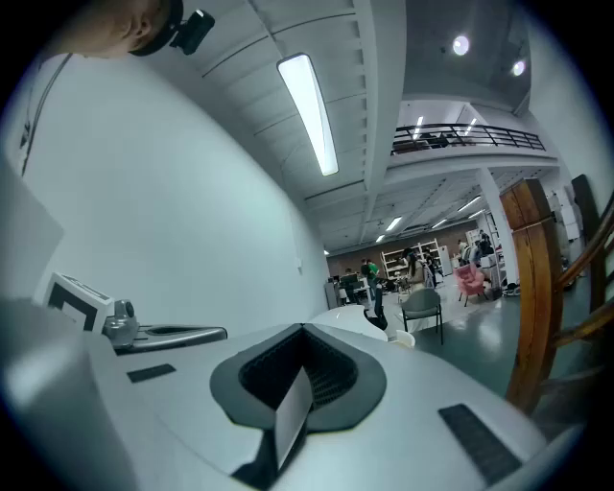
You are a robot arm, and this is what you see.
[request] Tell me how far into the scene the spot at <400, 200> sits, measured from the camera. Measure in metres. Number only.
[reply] 3.2
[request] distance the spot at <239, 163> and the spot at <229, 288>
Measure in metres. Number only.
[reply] 0.8
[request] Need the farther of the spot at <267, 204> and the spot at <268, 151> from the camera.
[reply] spot at <268, 151>
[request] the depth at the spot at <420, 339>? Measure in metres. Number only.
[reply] 1.5
